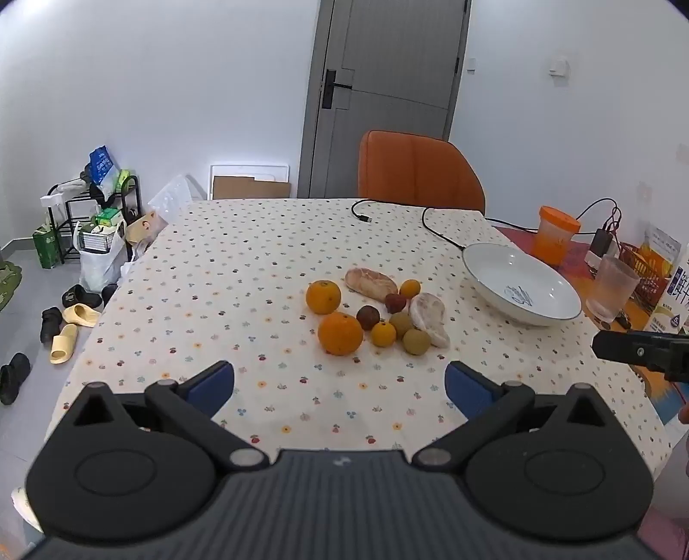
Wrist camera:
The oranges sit 29.4 centimeters from the camera.
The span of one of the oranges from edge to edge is 4.3 centimeters.
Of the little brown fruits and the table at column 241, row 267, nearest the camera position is the little brown fruits.
